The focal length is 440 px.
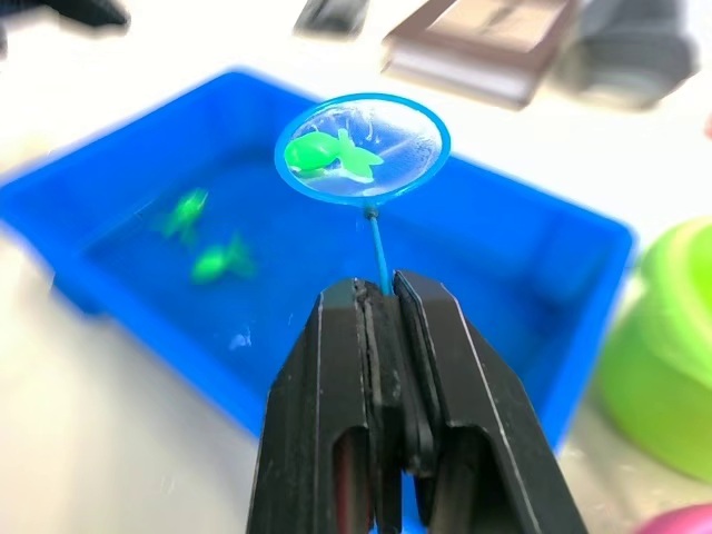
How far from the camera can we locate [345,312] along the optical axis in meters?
0.071

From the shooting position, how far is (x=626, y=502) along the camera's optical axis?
0.672ft

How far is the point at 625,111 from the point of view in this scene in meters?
0.438

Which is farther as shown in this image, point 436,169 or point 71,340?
point 71,340

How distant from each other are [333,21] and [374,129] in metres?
0.416

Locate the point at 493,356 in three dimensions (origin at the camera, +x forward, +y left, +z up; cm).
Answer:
(6.4, -2.0, -1.4)

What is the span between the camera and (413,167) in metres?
0.178

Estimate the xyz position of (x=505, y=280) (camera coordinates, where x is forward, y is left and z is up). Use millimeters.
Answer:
(270, -93, -11)

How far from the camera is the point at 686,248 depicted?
0.610 ft

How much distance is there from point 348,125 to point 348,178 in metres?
0.031

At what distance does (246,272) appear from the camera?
0.900ft

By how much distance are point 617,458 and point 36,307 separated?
1.147ft

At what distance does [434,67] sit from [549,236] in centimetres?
28.9

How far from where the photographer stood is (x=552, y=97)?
1.513 ft

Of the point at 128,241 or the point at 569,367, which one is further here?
the point at 128,241

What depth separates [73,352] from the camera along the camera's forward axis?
254mm

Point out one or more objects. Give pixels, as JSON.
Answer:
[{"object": "small round net", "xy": [362, 147]}]

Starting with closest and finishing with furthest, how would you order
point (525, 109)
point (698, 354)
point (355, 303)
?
point (355, 303)
point (698, 354)
point (525, 109)
